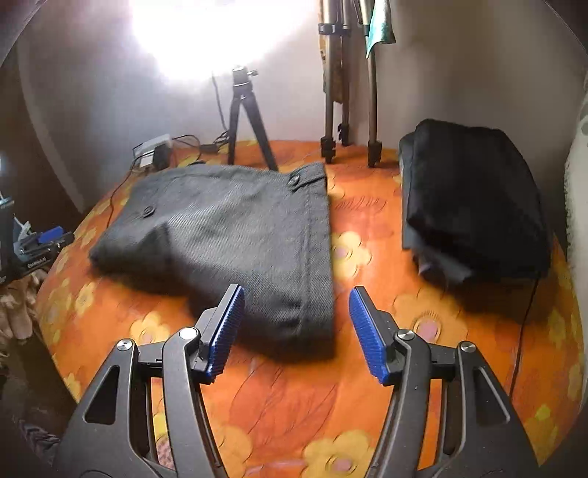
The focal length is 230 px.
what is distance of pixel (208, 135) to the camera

roughly 51.7 centimetres

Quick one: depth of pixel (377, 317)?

roughly 8.8 centimetres

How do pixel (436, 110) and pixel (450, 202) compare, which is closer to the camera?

pixel (450, 202)

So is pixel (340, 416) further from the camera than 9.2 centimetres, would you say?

yes

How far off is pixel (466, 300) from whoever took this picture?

roughly 20.1 centimetres

